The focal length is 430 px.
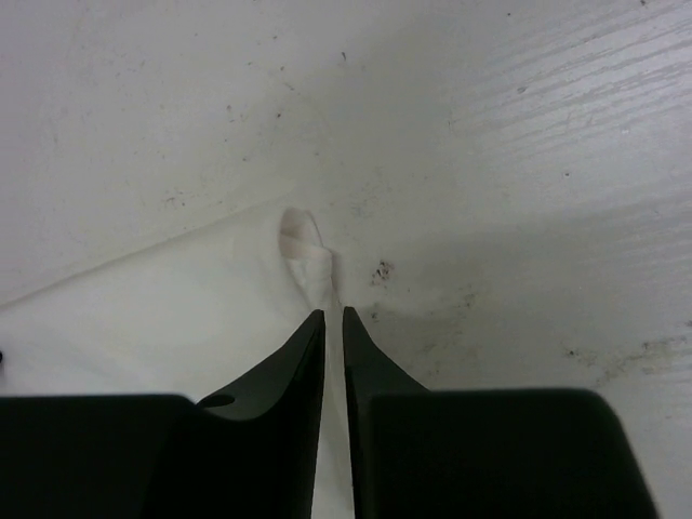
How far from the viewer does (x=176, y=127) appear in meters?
0.198

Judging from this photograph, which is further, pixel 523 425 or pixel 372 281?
pixel 372 281

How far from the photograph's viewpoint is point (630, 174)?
118mm

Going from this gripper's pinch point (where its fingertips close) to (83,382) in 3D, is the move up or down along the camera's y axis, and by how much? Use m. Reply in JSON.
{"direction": "down", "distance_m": 0.059}

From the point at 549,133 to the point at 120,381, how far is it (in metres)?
0.260

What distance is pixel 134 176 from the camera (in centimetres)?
21.8

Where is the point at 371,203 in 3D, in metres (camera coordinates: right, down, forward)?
(0.009, -0.022, 0.157)

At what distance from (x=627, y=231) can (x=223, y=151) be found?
0.512ft

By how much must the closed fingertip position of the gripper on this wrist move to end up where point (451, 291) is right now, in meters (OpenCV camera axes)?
(0.041, -0.009, -0.001)

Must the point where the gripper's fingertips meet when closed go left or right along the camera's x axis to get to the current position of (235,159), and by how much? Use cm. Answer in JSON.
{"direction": "left", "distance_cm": 4.4}

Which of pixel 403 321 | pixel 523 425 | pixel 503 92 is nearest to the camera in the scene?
pixel 523 425

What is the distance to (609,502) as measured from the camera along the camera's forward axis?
1.13 inches

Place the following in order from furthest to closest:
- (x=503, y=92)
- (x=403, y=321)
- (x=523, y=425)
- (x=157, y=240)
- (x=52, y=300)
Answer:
(x=52, y=300) → (x=157, y=240) → (x=403, y=321) → (x=503, y=92) → (x=523, y=425)

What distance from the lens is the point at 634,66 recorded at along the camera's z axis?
0.114 metres

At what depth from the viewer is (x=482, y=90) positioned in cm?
13.3

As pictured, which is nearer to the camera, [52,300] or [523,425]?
[523,425]

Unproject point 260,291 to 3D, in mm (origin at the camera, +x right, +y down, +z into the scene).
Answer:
(-39, 12, 190)

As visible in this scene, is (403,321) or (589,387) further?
(403,321)

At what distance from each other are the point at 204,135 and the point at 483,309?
0.461ft

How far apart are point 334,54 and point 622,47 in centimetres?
9.1

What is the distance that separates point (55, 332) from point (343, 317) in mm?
230

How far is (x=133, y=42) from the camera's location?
20.3 cm

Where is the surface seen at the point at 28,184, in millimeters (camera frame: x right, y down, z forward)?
(-204, -51, 269)

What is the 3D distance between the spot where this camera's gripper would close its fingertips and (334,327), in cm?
2.2

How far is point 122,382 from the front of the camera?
0.831 ft

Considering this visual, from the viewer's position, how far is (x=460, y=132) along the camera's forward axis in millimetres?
138
